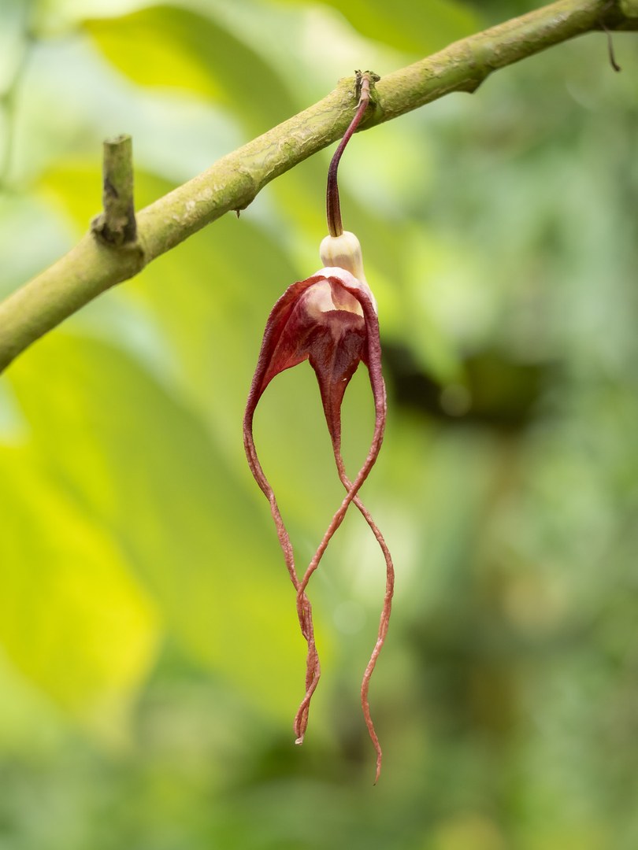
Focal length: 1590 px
Input: Let's figure out how wide the hanging flower located at (335,356) is. Give it in cm. Answer in a sentence.
Output: The real width of the hanging flower located at (335,356) is roughly 2.7 centimetres.
Input: Check which is bigger: the hanging flower located at (335,356) or the brown stem located at (339,150). Answer in a sentence.
Output: Of the hanging flower located at (335,356) and the brown stem located at (339,150), the object with the longer maximum extent is the hanging flower.
Input: In this picture, how far from the camera is the brown stem located at (339,150), in cm? Answer in a sentence.
Output: The brown stem located at (339,150) is at a depth of 31.9 centimetres.
Input: What is the direct line distance between the hanging flower located at (335,356) and the brown stem located at (339,150), in cm? Answer in a sentence.
Output: The Euclidean distance from the hanging flower located at (335,356) to the brown stem located at (339,150) measures 4.1 centimetres.
